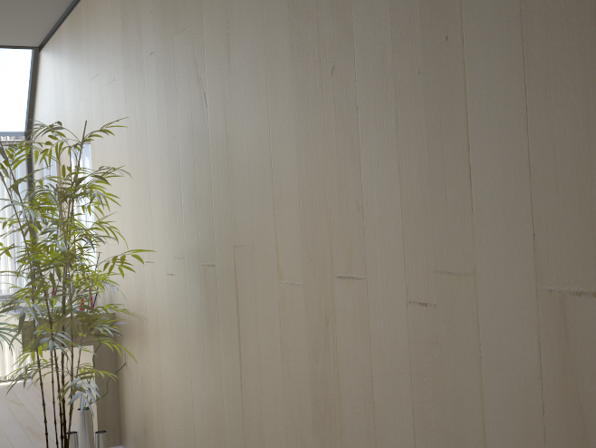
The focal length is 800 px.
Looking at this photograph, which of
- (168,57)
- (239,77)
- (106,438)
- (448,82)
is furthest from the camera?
(106,438)

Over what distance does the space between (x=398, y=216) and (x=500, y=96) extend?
454 mm

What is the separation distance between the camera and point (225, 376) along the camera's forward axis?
10.3 feet

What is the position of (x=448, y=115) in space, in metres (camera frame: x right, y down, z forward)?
(0.34, -0.25, 1.85)

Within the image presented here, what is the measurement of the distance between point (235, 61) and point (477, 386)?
1566 mm

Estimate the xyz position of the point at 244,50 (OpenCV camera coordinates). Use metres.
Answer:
(-0.19, -0.61, 2.82)

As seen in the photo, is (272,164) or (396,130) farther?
(272,164)

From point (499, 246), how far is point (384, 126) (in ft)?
1.66

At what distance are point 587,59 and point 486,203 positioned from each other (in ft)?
1.26

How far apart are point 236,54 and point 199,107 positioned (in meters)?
0.42

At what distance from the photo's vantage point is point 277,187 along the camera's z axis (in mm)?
2641

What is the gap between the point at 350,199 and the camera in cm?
224

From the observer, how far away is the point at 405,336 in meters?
2.04

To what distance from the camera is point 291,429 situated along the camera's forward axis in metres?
2.64

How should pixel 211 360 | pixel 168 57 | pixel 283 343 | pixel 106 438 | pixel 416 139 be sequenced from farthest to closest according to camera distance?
1. pixel 106 438
2. pixel 168 57
3. pixel 211 360
4. pixel 283 343
5. pixel 416 139

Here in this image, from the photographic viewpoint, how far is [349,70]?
2.21 metres

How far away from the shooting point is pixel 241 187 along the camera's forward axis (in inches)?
114

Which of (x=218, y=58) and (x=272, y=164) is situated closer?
(x=272, y=164)

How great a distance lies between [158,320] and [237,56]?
1.53m

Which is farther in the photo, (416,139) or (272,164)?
(272,164)

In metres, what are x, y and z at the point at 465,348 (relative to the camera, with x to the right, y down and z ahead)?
(0.38, 0.28, 1.84)

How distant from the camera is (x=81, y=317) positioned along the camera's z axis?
3.47 m

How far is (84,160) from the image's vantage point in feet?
16.8
